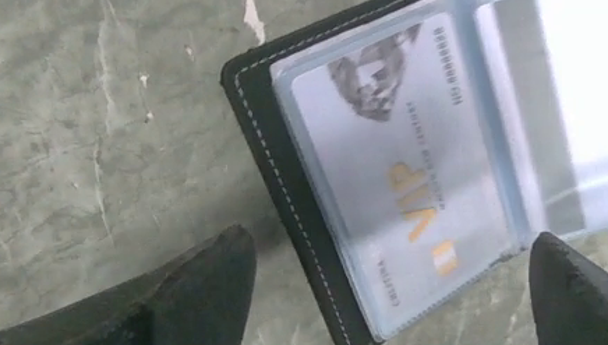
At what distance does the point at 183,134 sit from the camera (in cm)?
17.0

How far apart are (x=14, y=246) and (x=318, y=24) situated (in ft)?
0.315

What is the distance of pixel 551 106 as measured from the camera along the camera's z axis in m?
0.178

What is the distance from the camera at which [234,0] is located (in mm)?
166

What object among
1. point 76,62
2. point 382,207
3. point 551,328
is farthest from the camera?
point 382,207

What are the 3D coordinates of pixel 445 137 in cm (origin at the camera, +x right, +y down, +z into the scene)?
(4.4, -1.1, 18.1)

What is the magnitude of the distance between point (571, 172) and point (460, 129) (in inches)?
1.62

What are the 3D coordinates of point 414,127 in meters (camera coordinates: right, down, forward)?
(0.033, -0.013, 0.177)

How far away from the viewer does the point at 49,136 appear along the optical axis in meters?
0.160

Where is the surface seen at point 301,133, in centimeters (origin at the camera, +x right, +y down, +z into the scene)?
(0.0, -1.1, 16.7)

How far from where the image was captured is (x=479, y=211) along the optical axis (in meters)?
0.191

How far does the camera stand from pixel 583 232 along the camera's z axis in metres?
0.195

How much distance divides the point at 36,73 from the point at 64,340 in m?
0.090

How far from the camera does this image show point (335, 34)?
0.542 feet

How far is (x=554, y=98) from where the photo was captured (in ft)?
0.581

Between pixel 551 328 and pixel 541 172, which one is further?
pixel 541 172

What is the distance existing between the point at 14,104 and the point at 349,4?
8.9cm

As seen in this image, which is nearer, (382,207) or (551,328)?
(551,328)

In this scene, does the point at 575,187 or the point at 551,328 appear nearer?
the point at 551,328

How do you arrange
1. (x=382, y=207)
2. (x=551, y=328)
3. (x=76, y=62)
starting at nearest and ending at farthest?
1. (x=551, y=328)
2. (x=76, y=62)
3. (x=382, y=207)

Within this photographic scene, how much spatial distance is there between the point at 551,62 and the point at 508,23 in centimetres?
1.8

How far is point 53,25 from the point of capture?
0.509ft

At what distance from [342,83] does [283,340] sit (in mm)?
84
